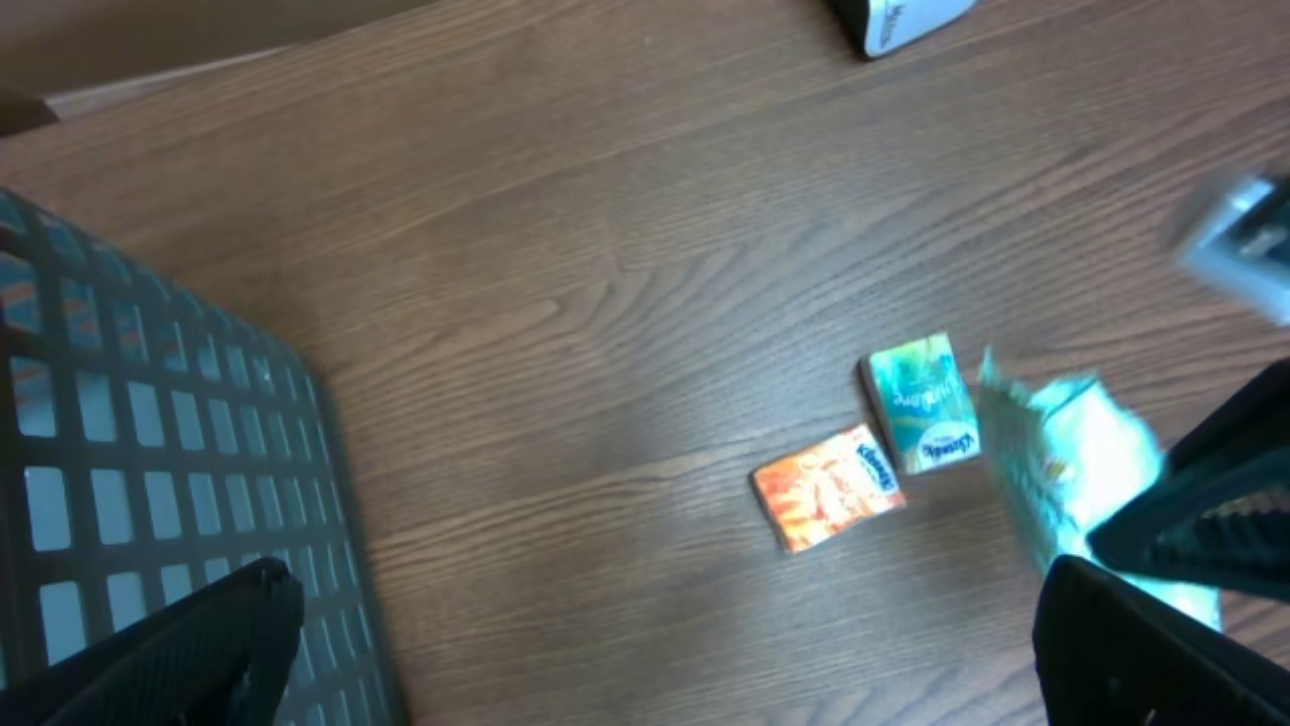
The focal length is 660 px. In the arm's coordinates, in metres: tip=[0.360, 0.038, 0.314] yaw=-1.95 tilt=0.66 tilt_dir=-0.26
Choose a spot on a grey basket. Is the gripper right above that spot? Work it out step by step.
Grey basket: at (172, 464)
Spot straight below the gripper: (689, 519)
Offset right in the image ≈ -0.199 m
Offset up in the image ≈ 0.023 m
Image right, in the arm's axes = (cos(yaw), sin(yaw)) = (cos(-1.95), sin(-1.95)) = (-0.370, -0.929)
Image up, in the arm's axes = (-sin(yaw), cos(yaw)) = (0.929, -0.370)
Move = offset right × image right + offset up × image up = -0.199 × (-0.370, -0.929) + 0.023 × (0.929, -0.370) = (0.095, 0.176) m
Goal = tip + move = (0.360, 0.038) + (0.095, 0.176) = (0.455, 0.214) m
Length of the move = √(0.095² + 0.176²) = 0.200 m
Lined up (within 0.02 m)? 0.200 ≥ 0.02, so no
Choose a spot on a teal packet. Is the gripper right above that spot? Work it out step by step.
Teal packet: at (912, 372)
Spot straight below the gripper: (689, 519)
Offset right in the image ≈ 0.131 m
Offset up in the image ≈ 0.087 m
Image right, in the arm's axes = (cos(yaw), sin(yaw)) = (cos(-1.95), sin(-1.95)) = (-0.370, -0.929)
Image up, in the arm's axes = (-sin(yaw), cos(yaw)) = (0.929, -0.370)
Move = offset right × image right + offset up × image up = 0.131 × (-0.370, -0.929) + 0.087 × (0.929, -0.370) = (0.032, -0.154) m
Goal = tip + move = (0.360, 0.038) + (0.032, -0.154) = (0.392, -0.116) m
Length of the move = √(0.032² + (-0.154)²) = 0.157 m
Lined up (within 0.02 m)? 0.157 ≥ 0.02, so no
